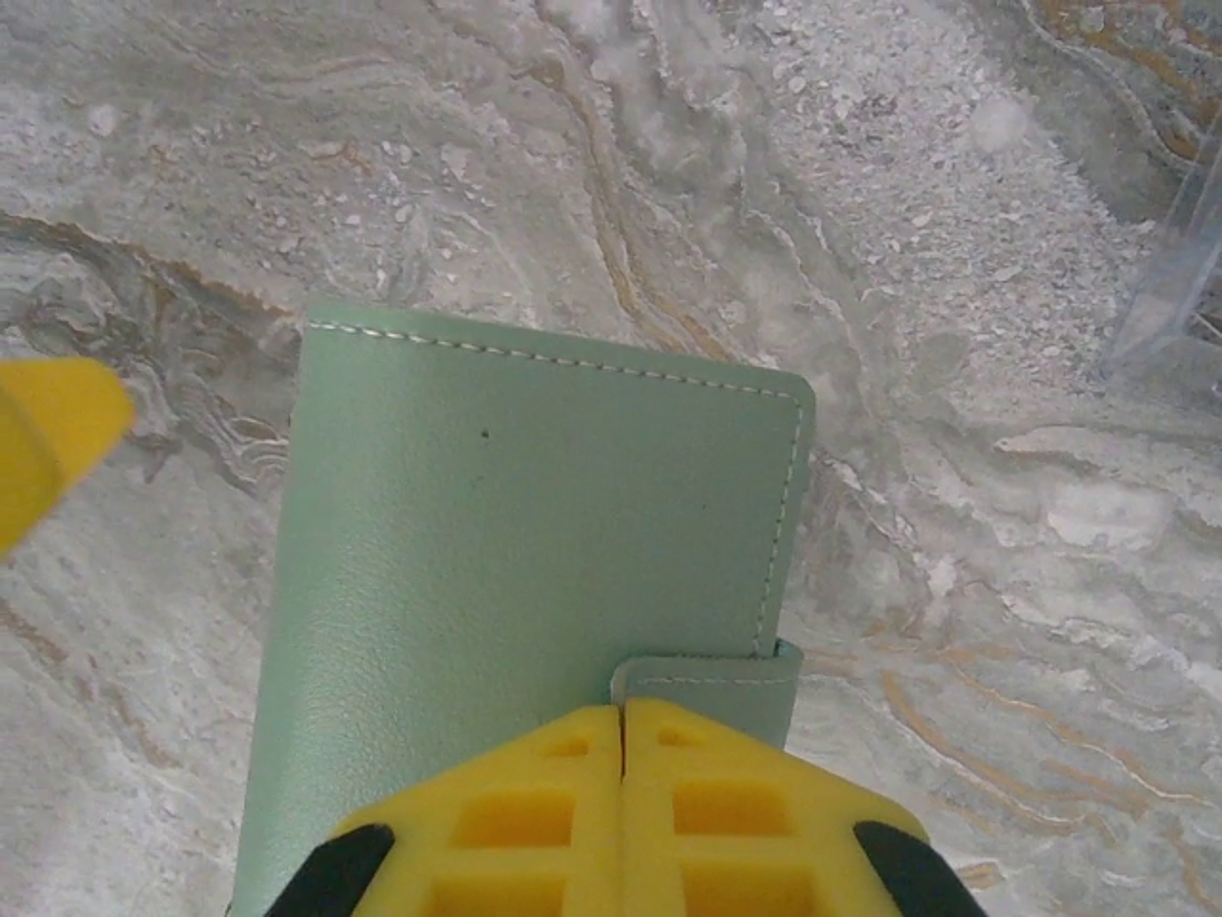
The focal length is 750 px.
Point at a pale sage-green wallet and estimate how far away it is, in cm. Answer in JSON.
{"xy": [537, 526], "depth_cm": 9.3}
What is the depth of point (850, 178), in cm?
18.0
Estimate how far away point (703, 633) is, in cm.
9.8
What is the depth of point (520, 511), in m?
0.092
